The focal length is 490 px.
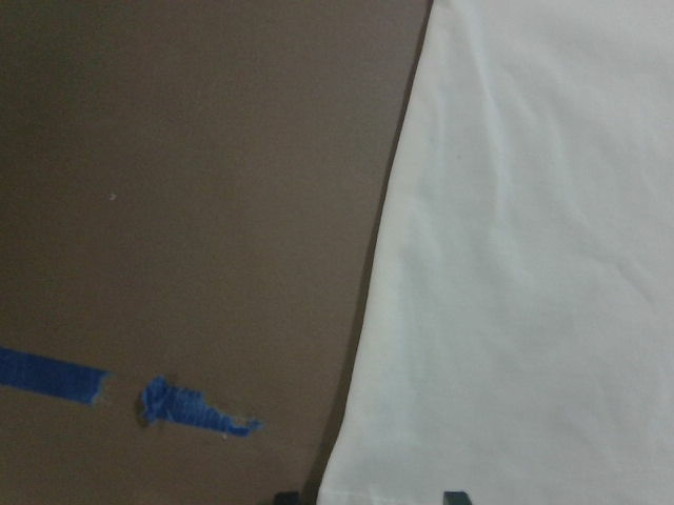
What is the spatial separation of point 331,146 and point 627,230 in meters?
0.125

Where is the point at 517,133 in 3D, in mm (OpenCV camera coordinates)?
(70, -48, 192)

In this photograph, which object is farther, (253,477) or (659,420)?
(659,420)

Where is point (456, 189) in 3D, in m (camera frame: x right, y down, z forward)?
(0.044, -0.024, 0.181)

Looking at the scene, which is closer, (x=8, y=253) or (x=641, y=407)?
(x=8, y=253)

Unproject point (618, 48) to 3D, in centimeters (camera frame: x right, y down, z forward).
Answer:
(12.2, -8.9, 21.1)

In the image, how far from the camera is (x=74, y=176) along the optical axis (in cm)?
15.1

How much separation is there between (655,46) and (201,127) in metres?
0.201

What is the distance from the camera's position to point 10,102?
149mm

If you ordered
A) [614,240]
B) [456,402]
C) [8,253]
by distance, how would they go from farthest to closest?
1. [614,240]
2. [456,402]
3. [8,253]

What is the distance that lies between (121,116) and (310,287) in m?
0.082

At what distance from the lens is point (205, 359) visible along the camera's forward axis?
153 millimetres

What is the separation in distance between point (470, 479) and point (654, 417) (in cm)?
8.1

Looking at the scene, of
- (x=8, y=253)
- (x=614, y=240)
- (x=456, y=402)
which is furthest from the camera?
(x=614, y=240)

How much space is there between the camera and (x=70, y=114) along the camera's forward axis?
0.502 ft

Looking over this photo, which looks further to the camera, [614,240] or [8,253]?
[614,240]

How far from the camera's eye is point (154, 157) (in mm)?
158

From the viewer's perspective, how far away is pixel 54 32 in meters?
0.156

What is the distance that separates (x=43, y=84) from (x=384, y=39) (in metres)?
0.117

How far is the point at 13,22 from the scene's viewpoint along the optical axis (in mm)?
153

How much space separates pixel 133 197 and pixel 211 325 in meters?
0.047

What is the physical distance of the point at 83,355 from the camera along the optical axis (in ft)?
0.473

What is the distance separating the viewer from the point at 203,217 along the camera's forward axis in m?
0.159
